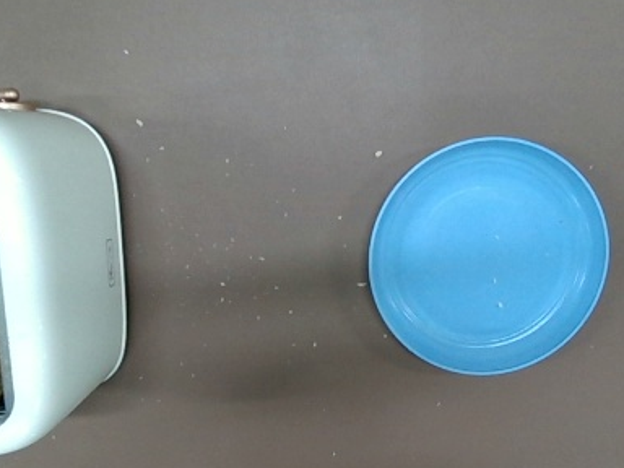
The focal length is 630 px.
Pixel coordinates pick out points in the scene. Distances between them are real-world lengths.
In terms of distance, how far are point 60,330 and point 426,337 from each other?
0.956 feet

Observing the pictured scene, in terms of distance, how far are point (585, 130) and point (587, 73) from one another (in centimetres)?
4.5

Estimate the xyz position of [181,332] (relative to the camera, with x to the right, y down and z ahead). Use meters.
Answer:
(-0.115, 0.087, 0.553)

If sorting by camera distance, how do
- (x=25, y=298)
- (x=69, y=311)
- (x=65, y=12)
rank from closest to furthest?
(x=25, y=298)
(x=69, y=311)
(x=65, y=12)

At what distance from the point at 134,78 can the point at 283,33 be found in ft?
0.410

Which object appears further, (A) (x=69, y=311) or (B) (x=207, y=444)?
(B) (x=207, y=444)

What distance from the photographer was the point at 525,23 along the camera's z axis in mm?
512

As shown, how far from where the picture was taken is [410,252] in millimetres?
531

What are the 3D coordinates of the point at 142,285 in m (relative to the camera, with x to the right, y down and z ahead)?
(-0.146, 0.045, 0.547)

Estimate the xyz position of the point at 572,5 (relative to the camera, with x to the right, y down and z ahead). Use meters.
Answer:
(0.206, -0.179, 0.509)

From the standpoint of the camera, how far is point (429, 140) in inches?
20.69

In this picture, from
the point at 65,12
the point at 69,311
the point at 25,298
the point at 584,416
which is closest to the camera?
the point at 25,298

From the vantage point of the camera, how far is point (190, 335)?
55.3cm

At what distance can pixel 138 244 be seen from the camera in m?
0.543

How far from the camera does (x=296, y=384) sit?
55.7cm

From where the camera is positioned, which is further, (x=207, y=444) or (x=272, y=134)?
(x=207, y=444)

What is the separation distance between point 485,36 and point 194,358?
14.31 inches

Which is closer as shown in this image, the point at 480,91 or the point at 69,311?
the point at 69,311

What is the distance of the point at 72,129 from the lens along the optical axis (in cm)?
48.6

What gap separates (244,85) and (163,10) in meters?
0.084

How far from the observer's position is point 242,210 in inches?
21.14

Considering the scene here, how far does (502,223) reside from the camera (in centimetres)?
52.6

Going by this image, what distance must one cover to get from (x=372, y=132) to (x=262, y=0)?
0.437ft
